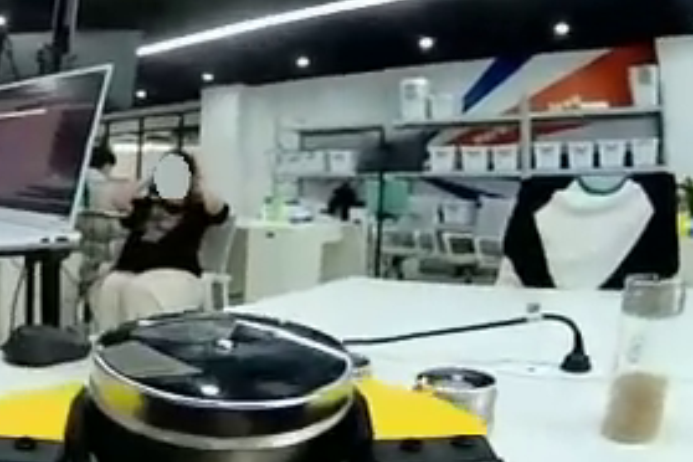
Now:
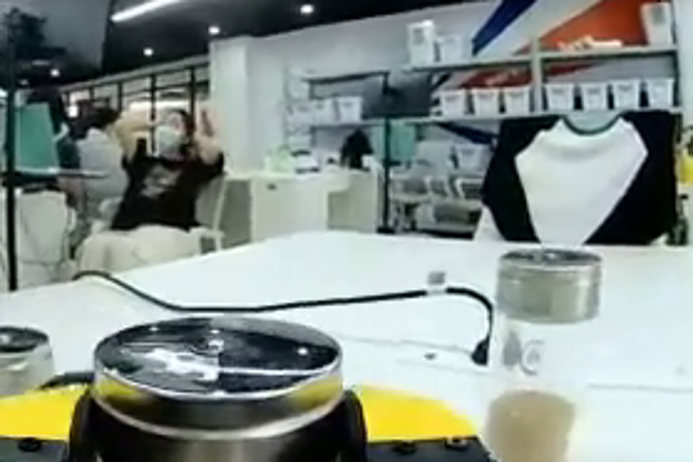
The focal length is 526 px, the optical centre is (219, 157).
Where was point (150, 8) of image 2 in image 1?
[151, 51]
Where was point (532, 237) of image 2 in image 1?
[552, 285]
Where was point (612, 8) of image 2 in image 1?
[600, 70]
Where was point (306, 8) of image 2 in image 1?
[303, 61]
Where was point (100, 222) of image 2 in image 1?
[107, 262]
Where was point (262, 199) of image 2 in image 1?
[258, 247]
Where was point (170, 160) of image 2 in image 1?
[172, 204]
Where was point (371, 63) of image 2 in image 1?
[362, 117]
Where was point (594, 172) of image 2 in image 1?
[605, 228]
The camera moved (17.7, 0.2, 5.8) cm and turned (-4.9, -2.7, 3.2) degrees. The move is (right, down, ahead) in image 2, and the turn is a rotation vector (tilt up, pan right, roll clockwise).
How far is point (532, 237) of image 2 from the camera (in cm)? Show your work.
In image 1: (552, 285)
Lens distortion: too large to triangulate
Depth by eye ~ 91.4 cm
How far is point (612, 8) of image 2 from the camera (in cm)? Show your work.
In image 1: (600, 70)
Lens distortion: too large to triangulate
Depth by eye ~ 369.9 cm
